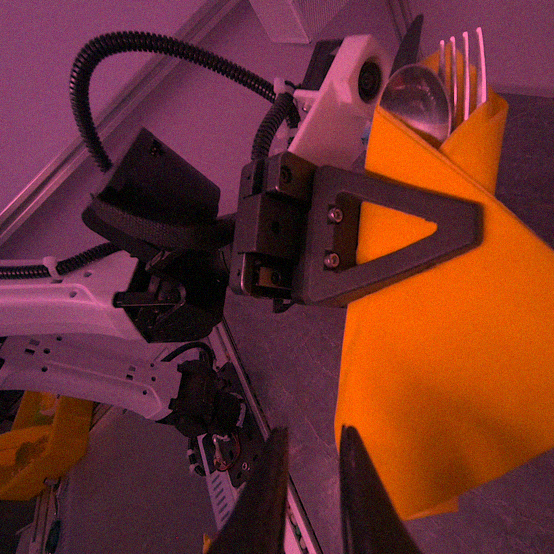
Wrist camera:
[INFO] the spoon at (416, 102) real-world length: 3 centimeters.
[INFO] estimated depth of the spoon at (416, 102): 14 centimeters.
